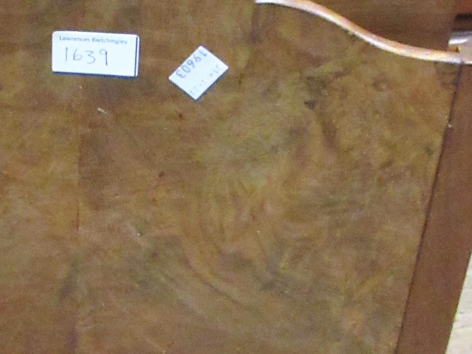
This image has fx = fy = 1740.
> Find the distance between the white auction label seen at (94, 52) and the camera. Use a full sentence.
The depth of the white auction label seen at (94, 52) is 856 millimetres.
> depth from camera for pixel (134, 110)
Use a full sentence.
Looking through the camera, pixel (134, 110) is about 874 millimetres away.
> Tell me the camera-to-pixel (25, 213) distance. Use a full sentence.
Seen from the camera, pixel (25, 213) lies at a depth of 915 millimetres.
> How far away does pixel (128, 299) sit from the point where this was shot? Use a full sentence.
The distance from the camera to pixel (128, 299) is 946 millimetres.
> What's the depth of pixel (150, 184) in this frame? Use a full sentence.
From the lens, pixel (150, 184) is about 898 millimetres away.
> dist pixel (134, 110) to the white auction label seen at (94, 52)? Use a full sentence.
A straight line from pixel (134, 110) to the white auction label seen at (94, 52) would be 38 millimetres long.
